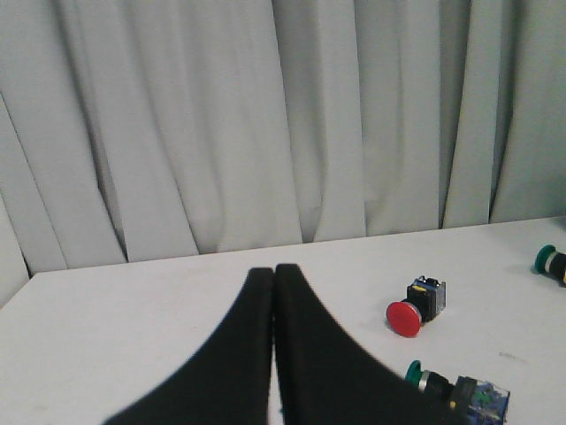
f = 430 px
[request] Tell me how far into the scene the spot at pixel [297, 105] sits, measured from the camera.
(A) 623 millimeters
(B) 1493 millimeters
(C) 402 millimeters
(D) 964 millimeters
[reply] (A) 623 millimeters
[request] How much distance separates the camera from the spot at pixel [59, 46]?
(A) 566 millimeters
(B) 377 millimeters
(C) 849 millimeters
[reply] (A) 566 millimeters
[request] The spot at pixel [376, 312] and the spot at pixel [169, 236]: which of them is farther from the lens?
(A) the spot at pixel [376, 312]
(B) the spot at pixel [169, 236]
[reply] (B) the spot at pixel [169, 236]
